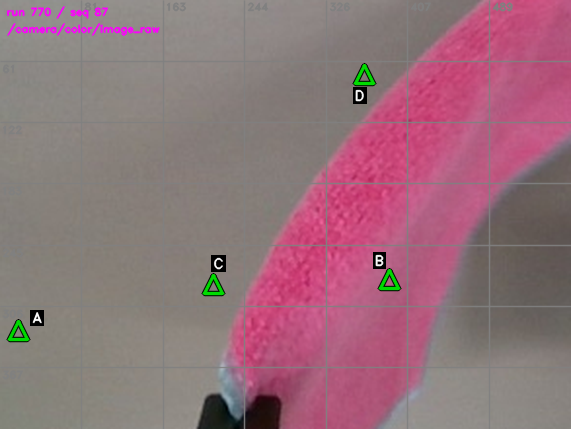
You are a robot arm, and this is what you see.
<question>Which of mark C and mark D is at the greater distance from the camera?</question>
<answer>Mark C</answer>
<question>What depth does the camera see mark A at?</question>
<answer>50.4 centimeters</answer>
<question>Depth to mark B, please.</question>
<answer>20.0 centimeters</answer>
